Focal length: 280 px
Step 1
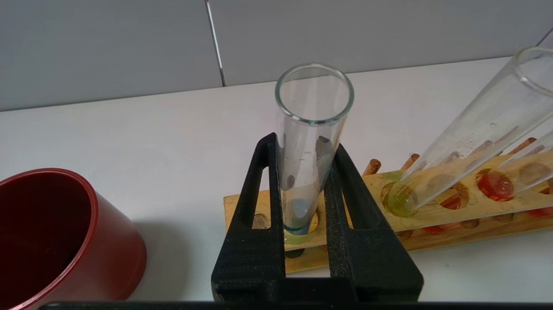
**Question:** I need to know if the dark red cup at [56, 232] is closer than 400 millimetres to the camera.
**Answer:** Yes

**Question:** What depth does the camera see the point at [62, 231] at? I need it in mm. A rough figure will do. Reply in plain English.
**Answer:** Relative to the camera, the point at [62, 231] sits at a depth of 208 millimetres.

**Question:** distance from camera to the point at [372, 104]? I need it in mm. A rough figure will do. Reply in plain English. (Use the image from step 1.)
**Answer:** The distance between the camera and the point at [372, 104] comes out to 322 millimetres.

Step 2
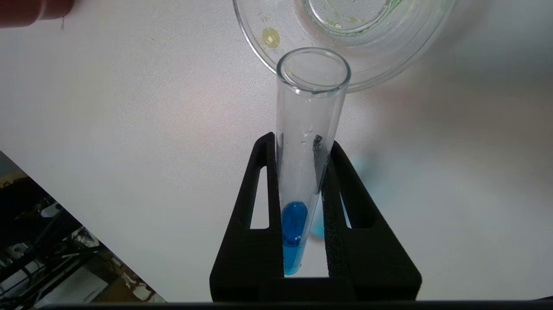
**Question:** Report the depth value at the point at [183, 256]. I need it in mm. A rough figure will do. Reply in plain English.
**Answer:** The camera is separated from the point at [183, 256] by 316 millimetres.

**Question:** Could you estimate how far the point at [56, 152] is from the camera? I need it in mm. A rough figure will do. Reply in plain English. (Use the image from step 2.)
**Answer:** The depth of the point at [56, 152] is 321 millimetres.

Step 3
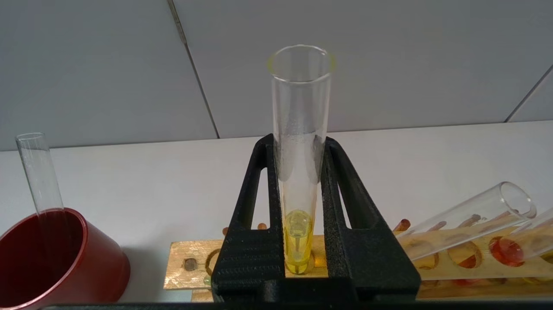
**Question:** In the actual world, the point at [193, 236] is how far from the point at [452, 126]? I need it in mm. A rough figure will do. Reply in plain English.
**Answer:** Straight-line distance, the point at [193, 236] to the point at [452, 126]: 375 millimetres.

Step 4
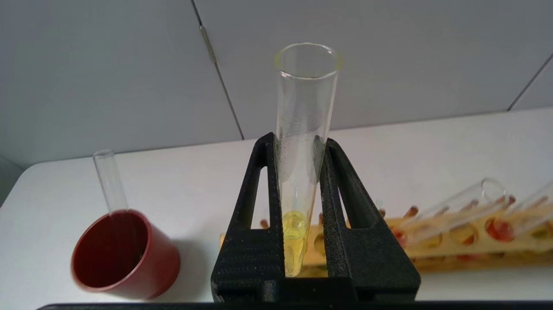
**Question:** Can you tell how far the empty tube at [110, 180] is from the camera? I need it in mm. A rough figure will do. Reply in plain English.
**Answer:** Looking through the camera, the empty tube at [110, 180] is about 443 millimetres away.

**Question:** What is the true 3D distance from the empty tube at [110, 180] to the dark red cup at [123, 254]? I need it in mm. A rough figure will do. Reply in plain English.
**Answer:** In the real scene, the empty tube at [110, 180] and the dark red cup at [123, 254] are separated by 159 millimetres, point to point.

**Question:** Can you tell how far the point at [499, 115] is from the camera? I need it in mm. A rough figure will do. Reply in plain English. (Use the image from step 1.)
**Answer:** The point at [499, 115] appears at a camera distance of 81 millimetres.

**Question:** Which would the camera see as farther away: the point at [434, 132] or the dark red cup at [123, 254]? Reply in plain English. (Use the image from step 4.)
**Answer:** Of the point at [434, 132] and the dark red cup at [123, 254], the camera is farther from the point at [434, 132].

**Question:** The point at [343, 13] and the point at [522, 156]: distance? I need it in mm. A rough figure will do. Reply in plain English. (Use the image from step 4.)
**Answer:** The distance of the point at [343, 13] from the point at [522, 156] is about 317 millimetres.

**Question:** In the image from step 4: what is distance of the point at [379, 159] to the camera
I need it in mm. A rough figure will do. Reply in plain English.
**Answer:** In camera coordinates, the point at [379, 159] has a depth of 399 millimetres.

